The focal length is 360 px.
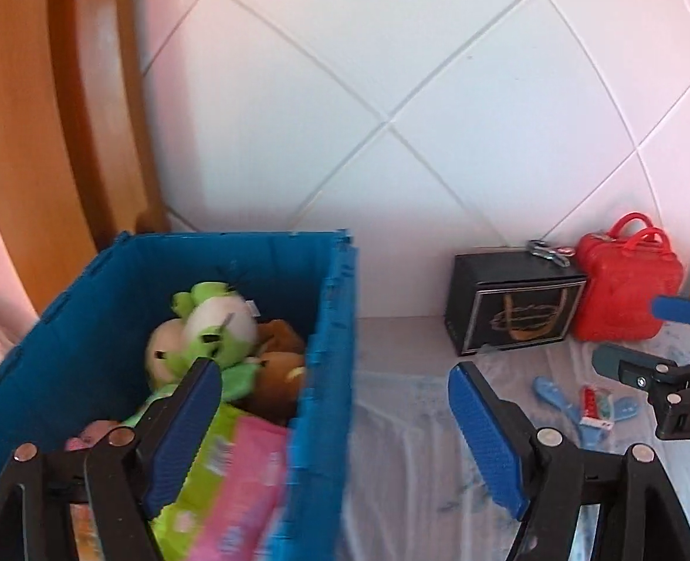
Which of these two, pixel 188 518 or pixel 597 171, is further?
pixel 597 171

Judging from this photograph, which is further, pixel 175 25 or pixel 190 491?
pixel 175 25

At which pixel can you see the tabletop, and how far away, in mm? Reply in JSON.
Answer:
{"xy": [409, 458], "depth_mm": 517}

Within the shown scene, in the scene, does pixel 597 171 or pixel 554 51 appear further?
pixel 597 171

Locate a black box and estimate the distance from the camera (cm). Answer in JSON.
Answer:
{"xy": [515, 305], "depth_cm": 62.1}

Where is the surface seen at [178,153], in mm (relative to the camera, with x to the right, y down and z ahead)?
(-306, -233, 582)

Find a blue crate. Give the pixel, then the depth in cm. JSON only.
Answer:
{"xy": [326, 341], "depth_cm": 33.3}

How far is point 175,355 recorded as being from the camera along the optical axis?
0.419m

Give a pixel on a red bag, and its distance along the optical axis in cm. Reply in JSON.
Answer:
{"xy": [626, 288], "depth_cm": 57.8}

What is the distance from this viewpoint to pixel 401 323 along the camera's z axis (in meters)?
0.786

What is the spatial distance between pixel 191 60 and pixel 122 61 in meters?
0.128

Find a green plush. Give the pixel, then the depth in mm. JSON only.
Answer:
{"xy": [209, 328], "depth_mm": 420}

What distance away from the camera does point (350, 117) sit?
1.846ft

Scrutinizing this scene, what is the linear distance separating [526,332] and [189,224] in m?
0.713

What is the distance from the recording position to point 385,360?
695mm

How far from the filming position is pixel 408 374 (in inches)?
26.17

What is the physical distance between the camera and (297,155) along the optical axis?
598 millimetres

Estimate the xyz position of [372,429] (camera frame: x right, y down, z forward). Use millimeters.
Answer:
(47, 248, 567)

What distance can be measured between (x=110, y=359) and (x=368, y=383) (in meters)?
0.451

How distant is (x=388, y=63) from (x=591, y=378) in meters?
0.717

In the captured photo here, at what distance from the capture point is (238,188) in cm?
62.9

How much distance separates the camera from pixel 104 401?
17.37 inches
